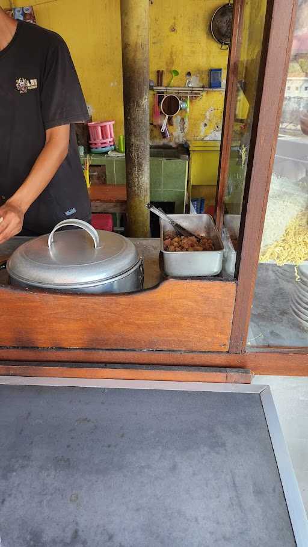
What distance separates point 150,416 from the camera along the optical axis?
1018 millimetres

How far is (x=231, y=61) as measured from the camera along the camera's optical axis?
1557 mm

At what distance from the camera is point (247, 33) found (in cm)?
125

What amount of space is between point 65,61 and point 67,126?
0.28m

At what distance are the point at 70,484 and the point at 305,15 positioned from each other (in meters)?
1.17

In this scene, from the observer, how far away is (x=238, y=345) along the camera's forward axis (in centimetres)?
115

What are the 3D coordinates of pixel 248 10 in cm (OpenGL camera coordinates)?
(32, 88, -124)

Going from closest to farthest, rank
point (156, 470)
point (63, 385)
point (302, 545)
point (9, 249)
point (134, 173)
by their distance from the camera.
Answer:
point (302, 545) → point (156, 470) → point (63, 385) → point (9, 249) → point (134, 173)

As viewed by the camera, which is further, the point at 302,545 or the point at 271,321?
the point at 271,321

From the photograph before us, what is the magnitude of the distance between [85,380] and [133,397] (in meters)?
0.16

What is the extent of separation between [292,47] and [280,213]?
16.6 inches

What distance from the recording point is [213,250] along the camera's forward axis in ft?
4.01

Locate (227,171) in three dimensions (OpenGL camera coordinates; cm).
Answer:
(32, 45, -163)

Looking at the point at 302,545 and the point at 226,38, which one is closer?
the point at 302,545

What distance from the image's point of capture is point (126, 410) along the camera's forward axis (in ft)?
3.40

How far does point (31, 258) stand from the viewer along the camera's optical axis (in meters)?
1.12

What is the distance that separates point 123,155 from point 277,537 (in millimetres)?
4445

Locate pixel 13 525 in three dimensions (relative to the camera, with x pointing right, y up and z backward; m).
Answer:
(-0.29, -0.52, -0.77)

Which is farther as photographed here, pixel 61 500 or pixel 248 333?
pixel 248 333

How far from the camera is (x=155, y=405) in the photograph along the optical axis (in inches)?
41.4

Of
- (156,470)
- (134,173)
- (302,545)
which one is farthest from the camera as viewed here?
(134,173)

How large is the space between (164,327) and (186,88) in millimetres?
4739

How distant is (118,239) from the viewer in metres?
1.24
